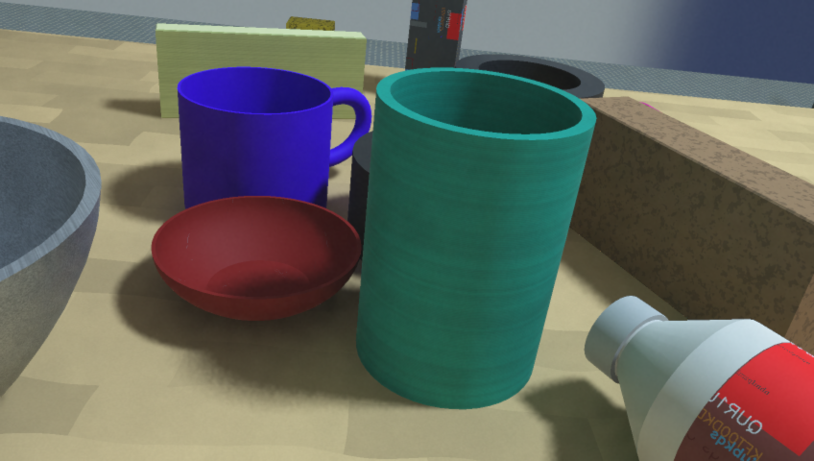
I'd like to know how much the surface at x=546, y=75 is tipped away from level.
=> 90 deg
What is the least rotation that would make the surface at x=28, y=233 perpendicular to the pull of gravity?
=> 61 deg
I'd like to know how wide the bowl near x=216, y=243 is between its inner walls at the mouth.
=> 85mm
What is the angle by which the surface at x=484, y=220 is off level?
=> 90 deg
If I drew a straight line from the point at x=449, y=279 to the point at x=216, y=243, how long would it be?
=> 140mm
